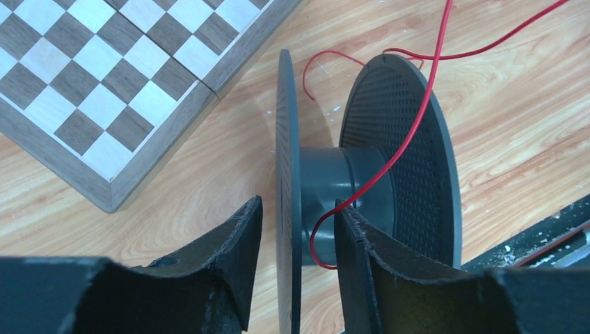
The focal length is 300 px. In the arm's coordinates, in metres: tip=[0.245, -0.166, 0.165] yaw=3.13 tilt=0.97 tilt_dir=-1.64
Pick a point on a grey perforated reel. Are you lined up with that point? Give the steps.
Grey perforated reel: at (322, 177)
Where the gripper would land if lowered vertically: (284, 198)
Offset right in the image ≈ 0.017 m
Offset up in the image ≈ 0.016 m
Image right, in the arm's axes = (cos(yaw), sin(yaw)) = (cos(3.13), sin(3.13)) = (-1.000, 0.012)
Image up, in the arm's axes = (-sin(yaw), cos(yaw)) = (-0.012, -1.000)
Move = offset right · image right + offset up · image up = 0.017 · (-1.000, 0.012) + 0.016 · (-0.012, -1.000) = (-0.017, -0.016) m
New position = tip + move = (0.245, -0.166) + (-0.017, -0.016) = (0.228, -0.182) m
Distance to move = √((-0.017)² + (-0.016)²) = 0.023 m
Lined up (within 0.02 m)? 0.023 ≥ 0.02, so no
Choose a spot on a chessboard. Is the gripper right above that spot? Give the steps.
Chessboard: at (122, 69)
Where the gripper would land if lowered vertically: (284, 198)
Offset right in the image ≈ -0.148 m
Offset up in the image ≈ 0.113 m
Image right, in the arm's axes = (cos(yaw), sin(yaw)) = (cos(3.13), sin(3.13)) = (-1.000, 0.012)
Image up, in the arm's axes = (-sin(yaw), cos(yaw)) = (-0.012, -1.000)
Move = offset right · image right + offset up · image up = -0.148 · (-1.000, 0.012) + 0.113 · (-0.012, -1.000) = (0.147, -0.115) m
New position = tip + move = (0.245, -0.166) + (0.147, -0.115) = (0.392, -0.281) m
Distance to move = √(0.147² + (-0.115)²) = 0.187 m
Lined up (within 0.02 m)? 0.187 ≥ 0.02, so no
